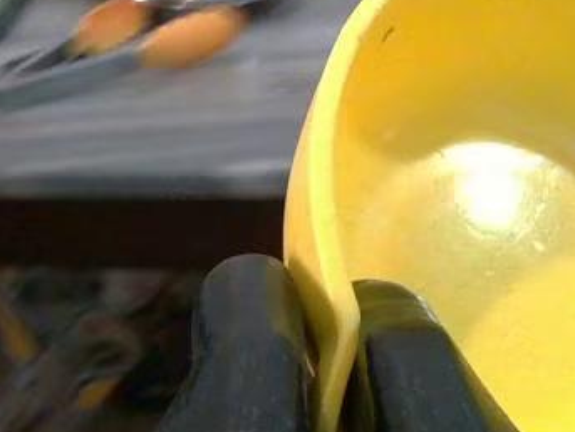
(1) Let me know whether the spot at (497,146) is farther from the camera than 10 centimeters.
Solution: yes
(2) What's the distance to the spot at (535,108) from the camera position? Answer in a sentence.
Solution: The spot at (535,108) has a depth from the camera of 15.4 centimeters.
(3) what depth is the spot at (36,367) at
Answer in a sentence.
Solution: The spot at (36,367) has a depth from the camera of 91.0 centimeters.
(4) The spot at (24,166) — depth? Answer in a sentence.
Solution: In this image, the depth of the spot at (24,166) is roughly 38.9 centimeters.
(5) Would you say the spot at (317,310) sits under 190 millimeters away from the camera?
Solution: yes
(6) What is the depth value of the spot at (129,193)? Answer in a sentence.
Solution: The spot at (129,193) is at a depth of 38.3 centimeters.
